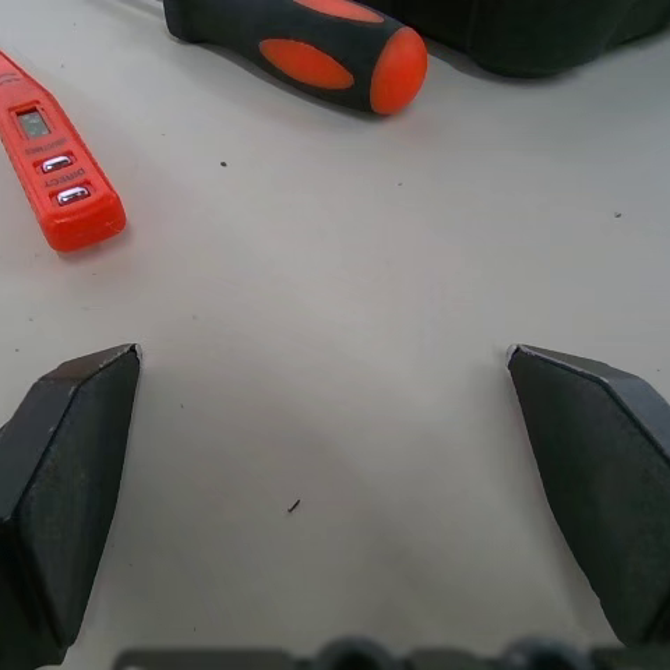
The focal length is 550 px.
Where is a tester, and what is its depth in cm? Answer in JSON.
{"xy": [49, 148], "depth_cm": 13.2}
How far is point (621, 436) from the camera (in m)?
0.070
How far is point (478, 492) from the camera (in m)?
0.092
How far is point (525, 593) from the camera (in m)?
0.083
